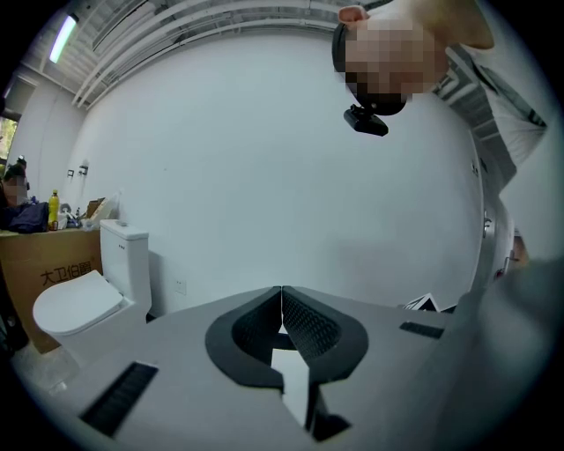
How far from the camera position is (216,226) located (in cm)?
52.9

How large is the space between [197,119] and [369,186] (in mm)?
900

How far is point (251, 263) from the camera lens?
533 mm

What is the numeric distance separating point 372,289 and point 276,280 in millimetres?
462

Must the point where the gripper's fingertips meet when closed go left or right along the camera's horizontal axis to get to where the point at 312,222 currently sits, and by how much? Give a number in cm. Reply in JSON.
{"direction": "right", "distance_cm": 11.2}

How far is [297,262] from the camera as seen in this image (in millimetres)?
530

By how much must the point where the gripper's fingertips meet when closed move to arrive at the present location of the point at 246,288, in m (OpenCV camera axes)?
(-0.165, 0.227, 0.427)

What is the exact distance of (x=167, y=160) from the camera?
20.47 inches

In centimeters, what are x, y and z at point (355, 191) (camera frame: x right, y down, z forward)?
(31.1, -14.0, 51.5)

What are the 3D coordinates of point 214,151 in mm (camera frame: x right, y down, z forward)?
(-303, -326, 516)

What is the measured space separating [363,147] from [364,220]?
1.109ft

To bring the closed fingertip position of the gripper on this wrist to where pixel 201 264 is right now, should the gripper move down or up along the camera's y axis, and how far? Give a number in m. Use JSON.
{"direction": "down", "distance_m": 0.130}

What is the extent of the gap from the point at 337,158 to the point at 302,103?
328 millimetres

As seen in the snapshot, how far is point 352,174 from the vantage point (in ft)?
1.679

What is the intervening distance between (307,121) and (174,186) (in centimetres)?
69.0

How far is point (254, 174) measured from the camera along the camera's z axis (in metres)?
0.519

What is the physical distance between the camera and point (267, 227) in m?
0.526

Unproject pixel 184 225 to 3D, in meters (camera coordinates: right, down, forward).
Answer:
(-0.448, 0.007, 0.531)

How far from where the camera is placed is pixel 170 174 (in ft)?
1.716

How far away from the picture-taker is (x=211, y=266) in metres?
0.536

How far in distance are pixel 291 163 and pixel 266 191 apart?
15.5 centimetres

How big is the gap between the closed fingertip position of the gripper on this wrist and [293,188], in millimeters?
456
